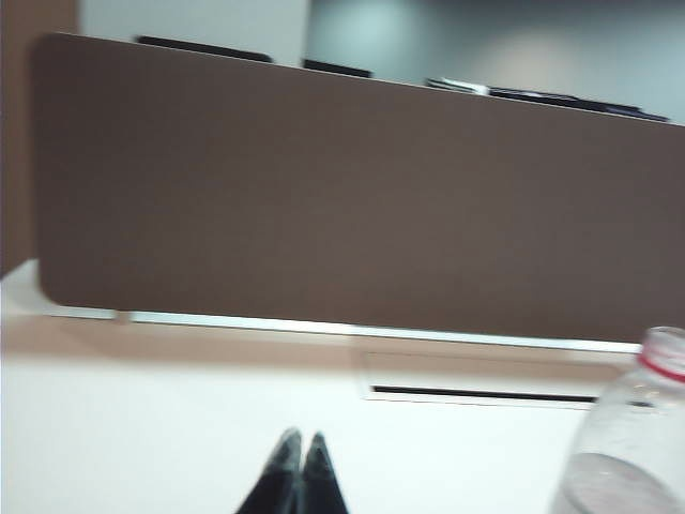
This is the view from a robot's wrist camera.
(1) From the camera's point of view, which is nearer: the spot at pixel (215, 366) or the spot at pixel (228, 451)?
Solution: The spot at pixel (228, 451)
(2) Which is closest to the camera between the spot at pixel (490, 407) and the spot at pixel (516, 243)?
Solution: The spot at pixel (490, 407)
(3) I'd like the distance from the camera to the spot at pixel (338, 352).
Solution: ~0.653 m
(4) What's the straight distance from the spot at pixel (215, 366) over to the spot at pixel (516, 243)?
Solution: ~0.426 m
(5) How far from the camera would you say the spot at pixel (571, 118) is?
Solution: ~0.609 m
